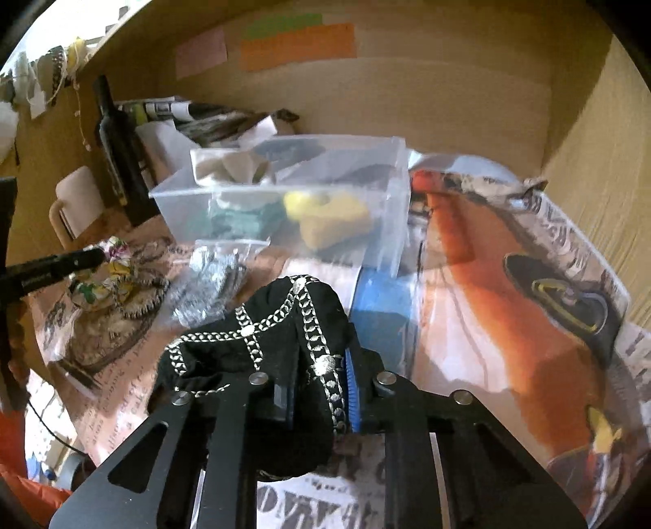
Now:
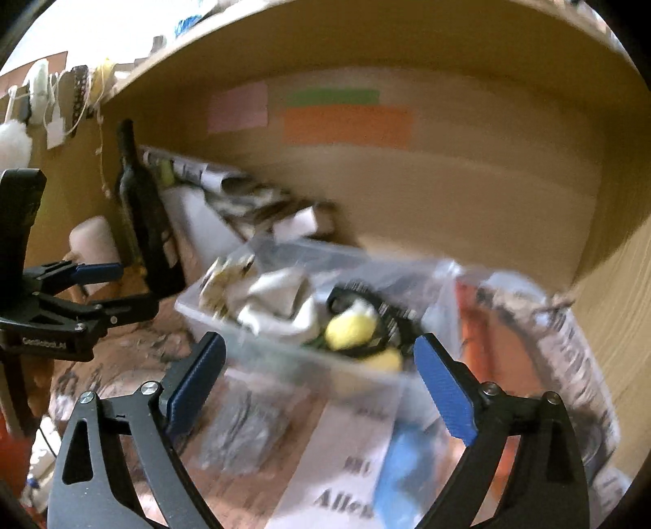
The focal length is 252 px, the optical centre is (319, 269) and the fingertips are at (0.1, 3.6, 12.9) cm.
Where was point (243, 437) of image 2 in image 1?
[201, 283]
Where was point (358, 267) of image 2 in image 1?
[319, 156]
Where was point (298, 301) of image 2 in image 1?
[259, 176]
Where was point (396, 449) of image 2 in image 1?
[366, 291]
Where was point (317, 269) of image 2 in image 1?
[282, 167]
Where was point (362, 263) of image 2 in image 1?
[322, 150]
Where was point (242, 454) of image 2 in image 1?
[197, 299]
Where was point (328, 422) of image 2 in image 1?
[290, 269]
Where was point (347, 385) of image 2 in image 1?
[309, 229]
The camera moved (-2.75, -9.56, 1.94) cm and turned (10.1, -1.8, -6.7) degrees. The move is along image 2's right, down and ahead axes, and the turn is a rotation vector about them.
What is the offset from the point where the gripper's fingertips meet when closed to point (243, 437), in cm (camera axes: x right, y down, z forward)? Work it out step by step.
In image 1: (201, 283)
Lens distortion: too large to triangulate
Estimated depth ≈ 15.3 cm
Right of the camera ≈ -5.7 cm
Down from the camera ≈ 12.7 cm
From the fingertips = (right, down, depth) - fingertips = (-5.7, 12.7, 15.3) - (0.1, 3.6, 12.9) = (-5.8, 9.1, 2.4) cm
Between the fingers? no
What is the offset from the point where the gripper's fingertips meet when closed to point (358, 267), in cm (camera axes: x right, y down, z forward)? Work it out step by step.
In image 1: (319, 156)
Lens distortion: too large to triangulate
Estimated depth ≈ 31.0 cm
Right of the camera = (x - centre x) * depth / focal length = (358 - 319) * 31.0 / 252 = 4.8 cm
Down from the camera = (y - centre y) * depth / focal length = (267 - 269) * 31.0 / 252 = -0.2 cm
From the fingertips = (right, down, depth) - fingertips = (4.8, -0.2, 31.0) - (0.1, 3.6, 12.9) = (4.7, -3.8, 18.1) cm
Between the fingers? no
